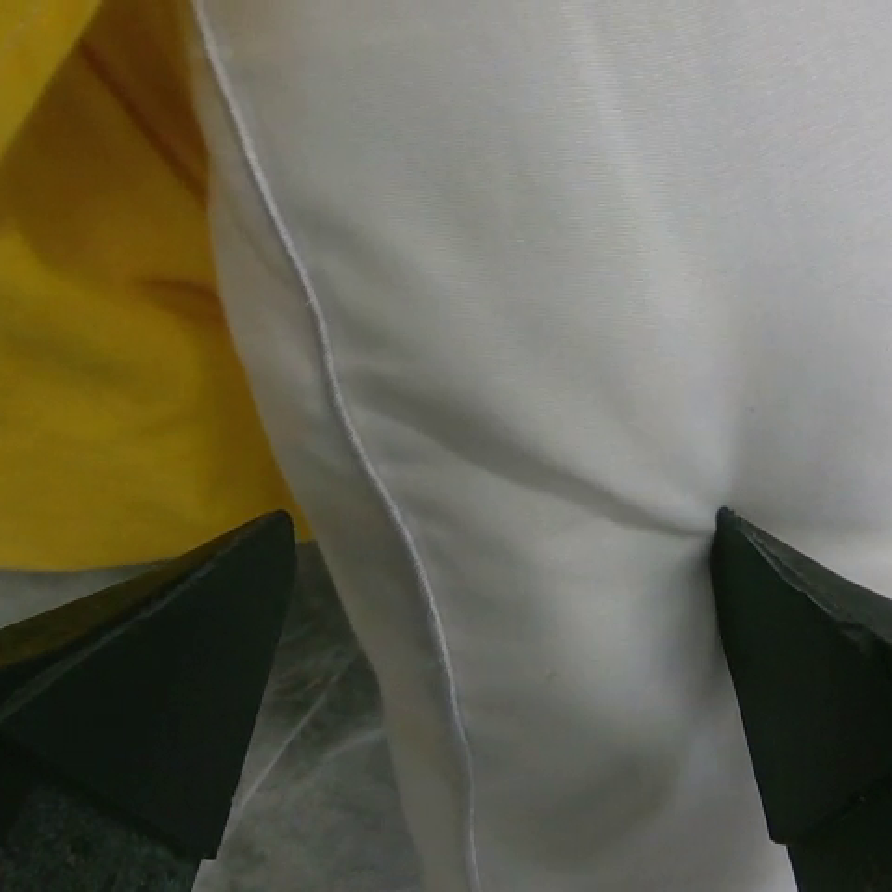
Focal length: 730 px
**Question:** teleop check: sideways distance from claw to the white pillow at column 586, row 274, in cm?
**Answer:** 1.5 cm right

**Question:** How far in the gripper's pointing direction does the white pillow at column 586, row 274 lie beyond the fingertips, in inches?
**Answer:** 0.6 in

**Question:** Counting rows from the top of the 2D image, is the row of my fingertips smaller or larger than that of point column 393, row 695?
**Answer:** smaller

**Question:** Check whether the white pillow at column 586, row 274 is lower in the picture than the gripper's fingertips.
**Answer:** no

